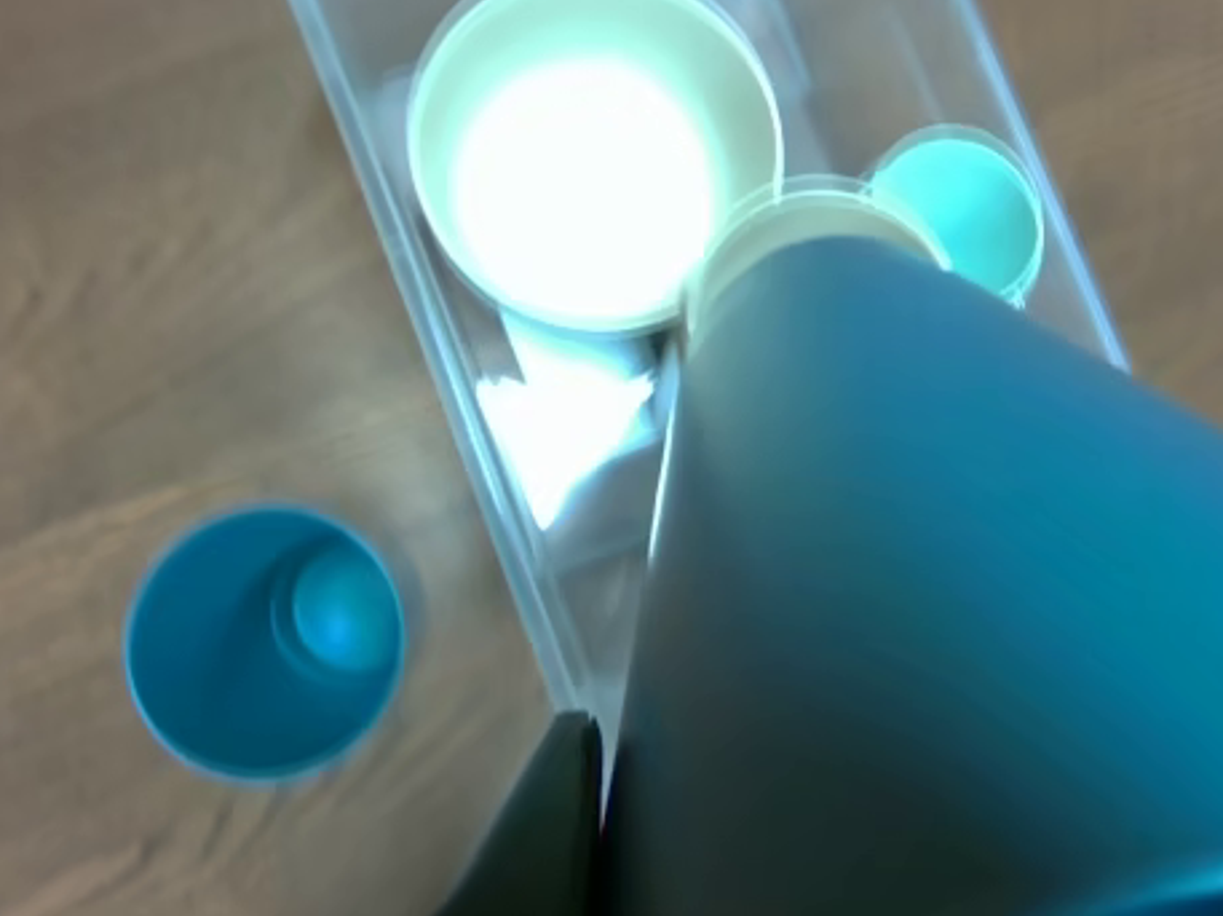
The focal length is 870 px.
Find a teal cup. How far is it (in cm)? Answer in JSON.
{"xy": [954, 175], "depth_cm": 37.8}
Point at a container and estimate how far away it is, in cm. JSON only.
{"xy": [865, 28], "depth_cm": 45.9}
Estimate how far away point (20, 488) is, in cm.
44.0
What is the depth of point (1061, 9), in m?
0.538
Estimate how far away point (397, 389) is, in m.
0.467
